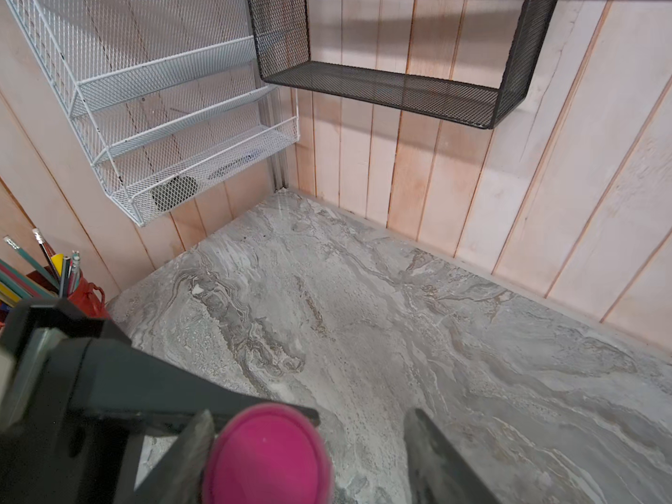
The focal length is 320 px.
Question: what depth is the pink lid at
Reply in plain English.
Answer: The pink lid appears at a camera distance of 83 mm.

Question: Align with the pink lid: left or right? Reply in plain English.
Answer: To line up with the pink lid, the gripper must shift left.

